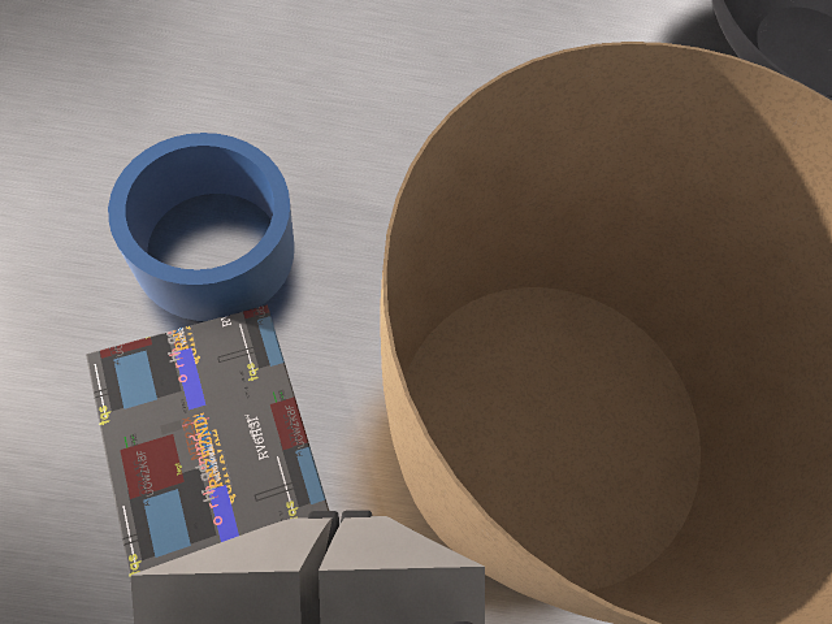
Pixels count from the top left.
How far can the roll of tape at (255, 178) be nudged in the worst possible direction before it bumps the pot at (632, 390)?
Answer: 7.9 centimetres
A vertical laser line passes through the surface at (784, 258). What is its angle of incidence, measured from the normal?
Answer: 85 deg
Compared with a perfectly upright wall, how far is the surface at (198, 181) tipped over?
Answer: 0 deg
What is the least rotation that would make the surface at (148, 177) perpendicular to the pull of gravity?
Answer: 90 deg
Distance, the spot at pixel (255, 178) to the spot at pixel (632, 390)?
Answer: 24.6 centimetres
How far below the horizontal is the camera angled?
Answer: 66 deg
